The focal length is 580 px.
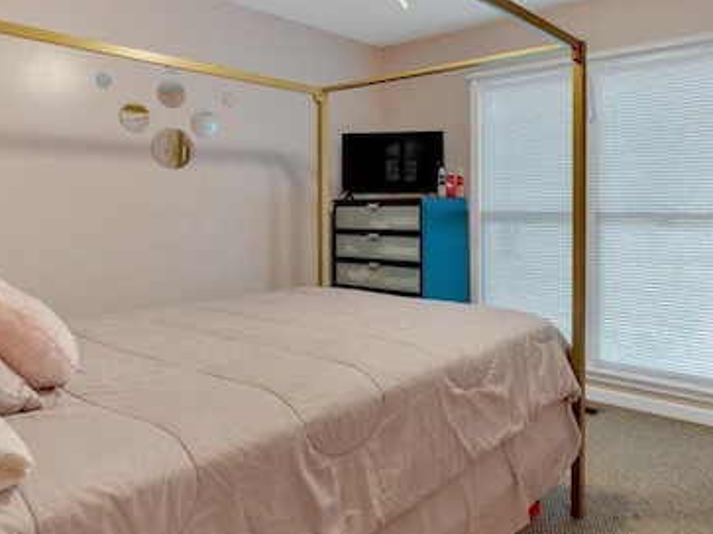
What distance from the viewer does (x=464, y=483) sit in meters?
1.60

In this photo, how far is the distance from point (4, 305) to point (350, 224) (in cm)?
258

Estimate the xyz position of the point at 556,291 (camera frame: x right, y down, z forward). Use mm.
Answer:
(1280, 158, 3537)

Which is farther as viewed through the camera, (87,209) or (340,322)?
(87,209)

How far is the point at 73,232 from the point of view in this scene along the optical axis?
121 inches

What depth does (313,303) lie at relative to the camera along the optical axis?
2.51 m

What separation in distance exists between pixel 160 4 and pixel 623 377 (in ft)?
11.0

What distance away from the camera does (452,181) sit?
3.84 metres

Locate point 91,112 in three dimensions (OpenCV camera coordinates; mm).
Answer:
(-1272, -776, 3082)

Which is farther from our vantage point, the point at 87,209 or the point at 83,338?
the point at 87,209

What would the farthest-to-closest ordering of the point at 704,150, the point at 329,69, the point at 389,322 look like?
the point at 329,69 → the point at 704,150 → the point at 389,322

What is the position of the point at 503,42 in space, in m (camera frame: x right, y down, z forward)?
(0.99, -1.52, 3.67)

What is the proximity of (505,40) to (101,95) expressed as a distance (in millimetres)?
2402

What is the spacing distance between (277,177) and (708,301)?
8.80 ft

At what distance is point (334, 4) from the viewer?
349 cm

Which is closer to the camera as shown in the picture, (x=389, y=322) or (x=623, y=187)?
(x=389, y=322)

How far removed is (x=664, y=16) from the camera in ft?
9.34

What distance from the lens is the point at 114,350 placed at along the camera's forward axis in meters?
1.85

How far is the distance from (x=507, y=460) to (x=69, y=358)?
3.91 ft

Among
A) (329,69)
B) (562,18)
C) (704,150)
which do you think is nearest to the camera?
(704,150)

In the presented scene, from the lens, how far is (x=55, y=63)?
9.68ft

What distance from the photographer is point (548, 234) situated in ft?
11.6

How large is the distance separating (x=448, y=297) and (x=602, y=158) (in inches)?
51.4
